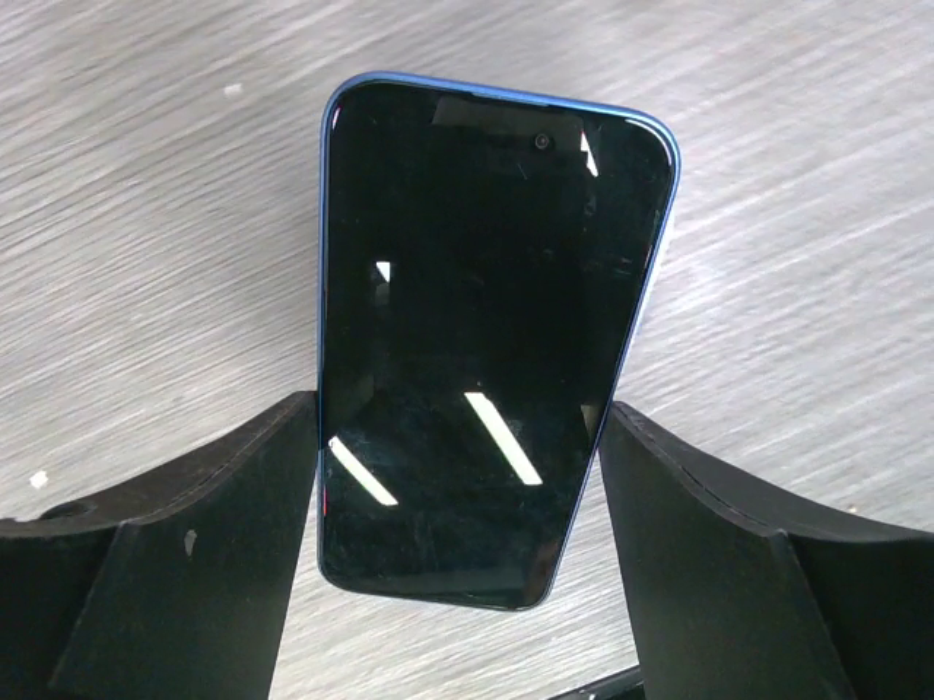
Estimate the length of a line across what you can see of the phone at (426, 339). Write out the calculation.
Actual size ≈ 7.3 cm
Edges: (320, 325), (621, 366)
Size in pixels = √((621 − 320)² + (366 − 325)²) = 304 px
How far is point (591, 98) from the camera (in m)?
0.203
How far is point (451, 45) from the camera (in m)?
0.197
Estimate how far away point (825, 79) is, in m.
0.205
